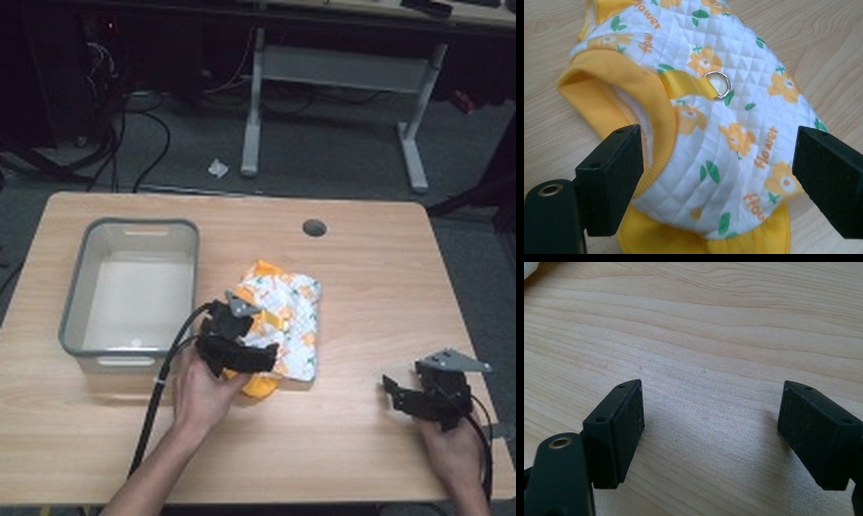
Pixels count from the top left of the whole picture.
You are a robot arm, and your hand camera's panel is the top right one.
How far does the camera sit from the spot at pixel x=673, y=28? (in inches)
Around 7.6 inches
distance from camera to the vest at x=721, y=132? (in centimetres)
Around 15.6 centimetres
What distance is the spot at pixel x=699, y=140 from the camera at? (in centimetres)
Around 13.1 centimetres
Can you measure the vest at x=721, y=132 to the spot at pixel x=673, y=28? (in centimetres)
Around 10.0 centimetres
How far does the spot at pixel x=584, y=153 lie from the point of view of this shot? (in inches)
Around 6.4 inches
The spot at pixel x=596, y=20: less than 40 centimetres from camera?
Yes
